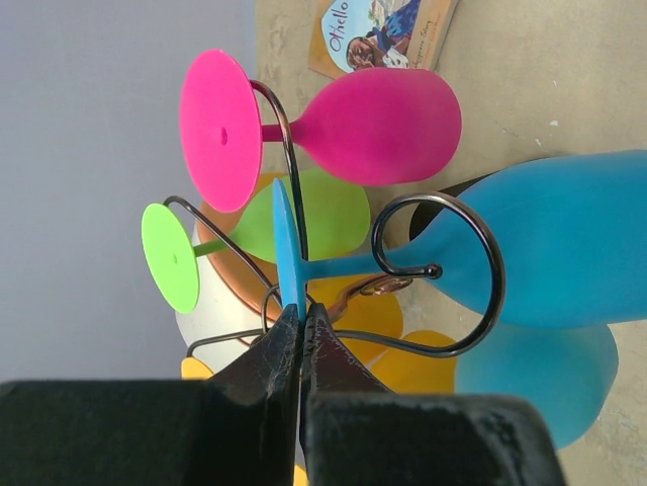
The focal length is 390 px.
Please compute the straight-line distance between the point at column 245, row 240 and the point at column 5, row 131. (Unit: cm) Around 38.1 centimetres, point to point.
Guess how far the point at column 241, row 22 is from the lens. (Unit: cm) 63.2 centimetres, roughly.
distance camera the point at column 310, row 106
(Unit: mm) It's roughly 236 millimetres from the lens.
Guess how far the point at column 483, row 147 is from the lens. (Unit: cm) Its depth is about 43.3 centimetres.
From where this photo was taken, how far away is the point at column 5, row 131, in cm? 46.1 centimetres from the camera.
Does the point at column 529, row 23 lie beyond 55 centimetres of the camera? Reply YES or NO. NO
